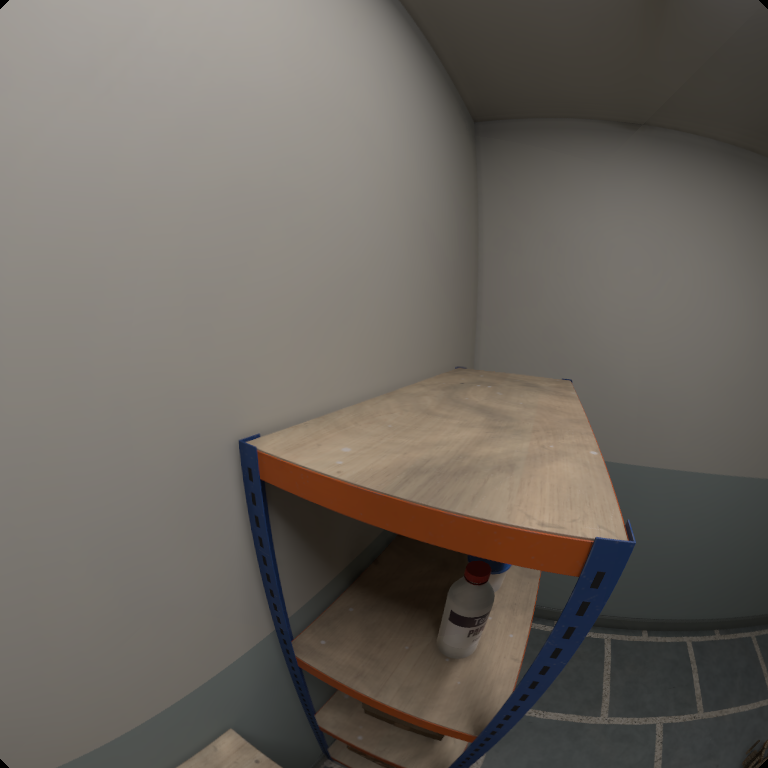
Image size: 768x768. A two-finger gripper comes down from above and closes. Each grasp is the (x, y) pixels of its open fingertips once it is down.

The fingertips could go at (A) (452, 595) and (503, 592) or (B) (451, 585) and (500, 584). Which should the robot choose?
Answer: B

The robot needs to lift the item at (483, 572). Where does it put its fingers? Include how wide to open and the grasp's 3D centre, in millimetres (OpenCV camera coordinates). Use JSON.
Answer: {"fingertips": [[455, 576], [492, 575]], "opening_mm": 67, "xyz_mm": [158, 336, 483]}

